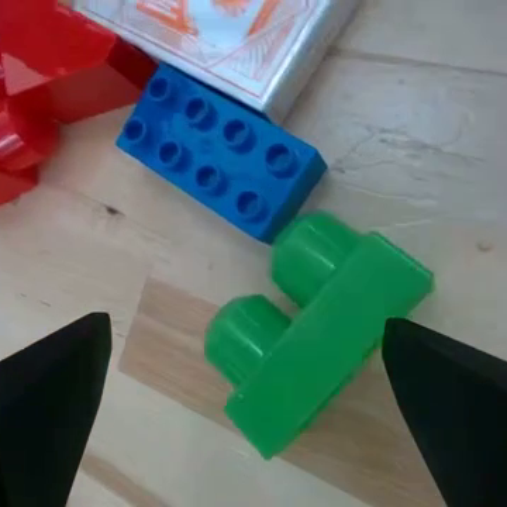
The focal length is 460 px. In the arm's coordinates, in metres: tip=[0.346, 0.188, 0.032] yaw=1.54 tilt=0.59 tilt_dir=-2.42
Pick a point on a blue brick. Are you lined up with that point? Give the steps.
Blue brick: pixel (223, 151)
Where the gripper would land: (275, 326)
Gap right in the image ≈ -0.018 m
Gap up in the image ≈ 0.053 m
Image right, in the arm's axes = (cos(yaw), sin(yaw)) = (cos(1.54), sin(1.54)) = (0.031, 1.000)
Image up, in the arm's axes = (-sin(yaw), cos(yaw)) = (-1.000, 0.031)
Move = gap right × image right + gap up × image up = -0.018 × (0.031, 1.000) + 0.053 × (-1.000, 0.031) = (-0.054, -0.016) m
Target = tip + move = (0.346, 0.188) + (-0.054, -0.016) = (0.292, 0.172) m
Length of the move = √((-0.054)² + (-0.016)²) = 0.056 m
Lined up (within 0.02 m)? 0.056 ≥ 0.02, so no
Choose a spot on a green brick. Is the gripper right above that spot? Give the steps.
Green brick: pixel (320, 341)
Where the gripper would land: (275, 326)
Gap right in the image ≈ 0.014 m
Gap up in the image ≈ -0.003 m
Image right, in the arm's axes = (cos(yaw), sin(yaw)) = (cos(1.54), sin(1.54)) = (0.031, 1.000)
Image up, in the arm's axes = (-sin(yaw), cos(yaw)) = (-1.000, 0.031)
Move = gap right × image right + gap up × image up = 0.014 × (0.031, 1.000) + (-0.003) × (-1.000, 0.031) = (0.003, 0.014) m
Target = tip + move = (0.346, 0.188) + (0.003, 0.014) = (0.349, 0.202) m
Length of the move = √(0.003² + 0.014²) = 0.014 m
Lined up (within 0.02 m)? 0.014 < 0.02, so yes
